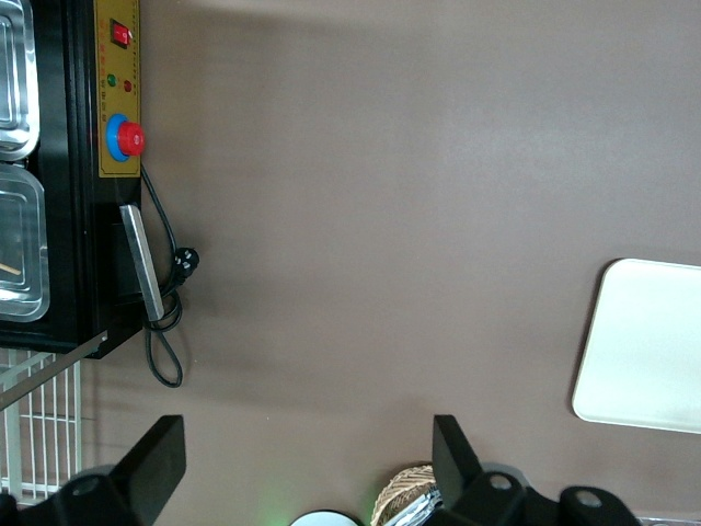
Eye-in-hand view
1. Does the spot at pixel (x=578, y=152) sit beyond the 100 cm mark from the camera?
No.
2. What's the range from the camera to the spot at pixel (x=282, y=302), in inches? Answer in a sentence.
The spot at pixel (x=282, y=302) appears at a camera distance of 24.8 in.
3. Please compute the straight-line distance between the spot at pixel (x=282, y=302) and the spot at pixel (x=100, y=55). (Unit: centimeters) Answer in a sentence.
In the real scene, the spot at pixel (x=282, y=302) and the spot at pixel (x=100, y=55) are separated by 37.2 cm, point to point.
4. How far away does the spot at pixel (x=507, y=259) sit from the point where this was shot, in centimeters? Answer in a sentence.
The spot at pixel (x=507, y=259) lies at roughly 60.6 cm from the camera.
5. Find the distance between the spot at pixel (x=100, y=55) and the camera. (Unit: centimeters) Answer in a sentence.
Seen from the camera, the spot at pixel (x=100, y=55) lies at a depth of 46.4 cm.
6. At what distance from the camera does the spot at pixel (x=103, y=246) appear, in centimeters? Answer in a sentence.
In this image, the depth of the spot at pixel (x=103, y=246) is roughly 49.7 cm.
